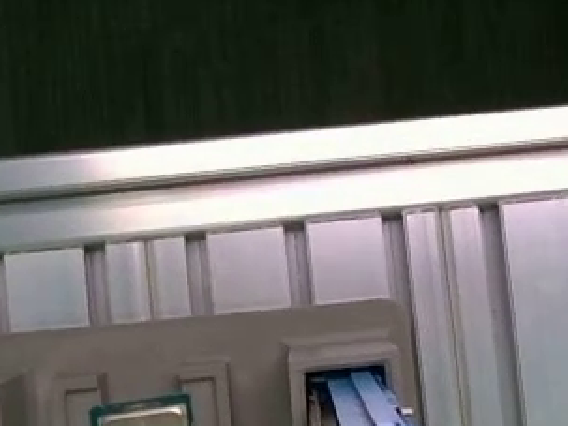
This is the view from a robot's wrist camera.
Prompt: Tell me if the point at column 149, row 151 is nearer to the camera than 730mm.
(A) No
(B) Yes
Response: (B)

Prompt: Which is the more faraway one, the point at column 525, row 243 or the point at column 302, row 34?
(A) the point at column 525, row 243
(B) the point at column 302, row 34
Response: (B)

Prompt: Pick the nearer of the point at column 51, row 214 and the point at column 47, row 34.
(A) the point at column 47, row 34
(B) the point at column 51, row 214
Response: (B)

Prompt: What depth would a depth sensor at the camera report for the point at column 557, row 8?
(A) 650mm
(B) 382mm
(C) 1107mm
(D) 225mm
Response: (C)

Prompt: distance from camera to the point at column 53, row 385?
(A) 280mm
(B) 1118mm
(C) 559mm
Response: (A)

